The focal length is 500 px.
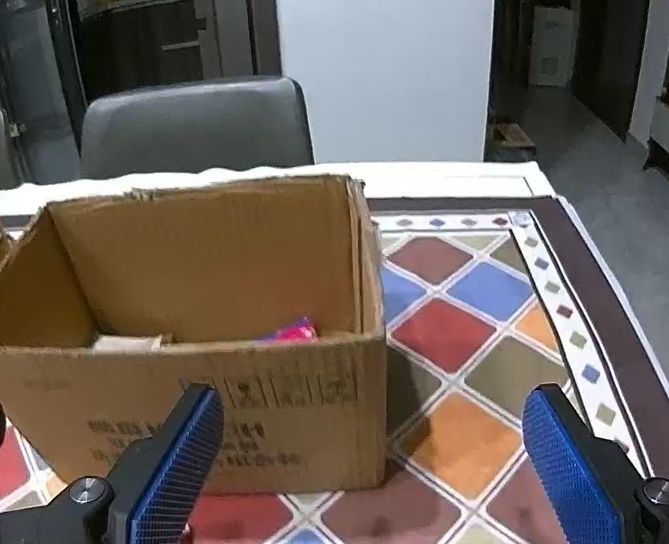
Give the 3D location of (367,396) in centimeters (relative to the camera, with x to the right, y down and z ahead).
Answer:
(1.5, 5.8, 22.7)

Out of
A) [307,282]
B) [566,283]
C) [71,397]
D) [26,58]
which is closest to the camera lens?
[71,397]

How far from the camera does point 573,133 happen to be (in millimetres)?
2479

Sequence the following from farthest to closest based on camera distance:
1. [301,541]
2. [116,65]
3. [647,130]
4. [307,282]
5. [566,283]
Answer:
1. [116,65]
2. [647,130]
3. [566,283]
4. [307,282]
5. [301,541]

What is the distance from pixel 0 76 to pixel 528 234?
1822mm

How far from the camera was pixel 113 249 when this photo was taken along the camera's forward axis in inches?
13.49

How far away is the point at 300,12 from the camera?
47.15 inches

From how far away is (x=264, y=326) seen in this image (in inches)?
15.57

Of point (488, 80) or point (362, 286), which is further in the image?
point (488, 80)

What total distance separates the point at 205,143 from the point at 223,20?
0.926 metres

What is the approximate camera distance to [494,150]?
1.758m

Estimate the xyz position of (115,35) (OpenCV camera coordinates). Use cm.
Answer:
(-158.9, -164.4, 299.4)

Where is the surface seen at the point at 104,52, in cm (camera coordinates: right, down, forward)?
(-169.6, -155.2, 306.3)

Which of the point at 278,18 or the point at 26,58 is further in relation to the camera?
the point at 26,58

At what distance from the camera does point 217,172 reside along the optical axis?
66.4cm

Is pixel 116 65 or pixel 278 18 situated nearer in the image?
pixel 278 18

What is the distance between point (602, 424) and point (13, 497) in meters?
0.446

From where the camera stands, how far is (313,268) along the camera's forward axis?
14.19 inches

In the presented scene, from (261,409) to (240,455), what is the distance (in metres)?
0.051

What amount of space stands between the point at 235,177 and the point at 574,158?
2.085 meters

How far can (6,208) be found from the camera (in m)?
0.657

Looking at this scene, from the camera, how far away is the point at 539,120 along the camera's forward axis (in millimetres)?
2635

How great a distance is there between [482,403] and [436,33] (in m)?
1.155
